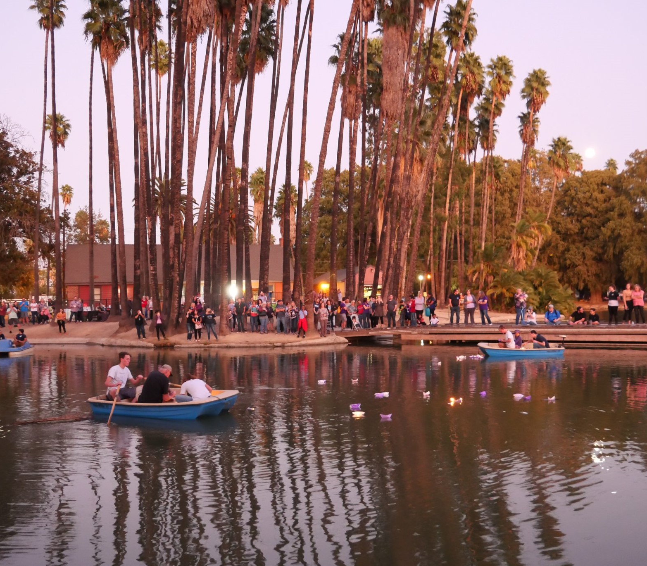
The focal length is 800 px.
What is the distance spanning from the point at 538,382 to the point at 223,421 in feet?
31.4

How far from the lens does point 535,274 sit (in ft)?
187

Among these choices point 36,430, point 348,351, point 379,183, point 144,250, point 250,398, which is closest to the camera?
point 36,430

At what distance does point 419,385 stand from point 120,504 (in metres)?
12.6

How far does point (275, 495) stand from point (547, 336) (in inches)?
958

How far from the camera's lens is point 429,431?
15.4 meters

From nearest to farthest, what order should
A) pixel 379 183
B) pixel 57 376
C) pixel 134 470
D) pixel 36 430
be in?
pixel 134 470 < pixel 36 430 < pixel 57 376 < pixel 379 183

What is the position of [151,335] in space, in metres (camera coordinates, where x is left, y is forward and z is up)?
(8.49, 39.72, -2.60)

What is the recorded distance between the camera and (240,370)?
2652 centimetres

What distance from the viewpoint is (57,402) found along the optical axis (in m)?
19.8

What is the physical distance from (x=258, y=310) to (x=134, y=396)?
21755mm

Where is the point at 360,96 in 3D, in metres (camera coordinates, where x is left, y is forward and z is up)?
(-2.29, 49.25, 11.44)

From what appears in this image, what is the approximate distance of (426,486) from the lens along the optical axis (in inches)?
449

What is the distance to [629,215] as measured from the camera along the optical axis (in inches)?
2998

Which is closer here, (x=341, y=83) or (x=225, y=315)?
(x=225, y=315)

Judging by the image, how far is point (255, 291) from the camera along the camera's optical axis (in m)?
77.1

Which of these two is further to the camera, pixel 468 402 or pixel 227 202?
pixel 227 202

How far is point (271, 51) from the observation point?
155ft

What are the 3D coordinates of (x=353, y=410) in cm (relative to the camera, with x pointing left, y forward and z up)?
(-67, 1778, -281)

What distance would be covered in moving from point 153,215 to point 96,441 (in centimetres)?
2770

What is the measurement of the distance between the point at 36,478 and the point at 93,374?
13937 millimetres

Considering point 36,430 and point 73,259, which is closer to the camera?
point 36,430

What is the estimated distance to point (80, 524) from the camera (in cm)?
995
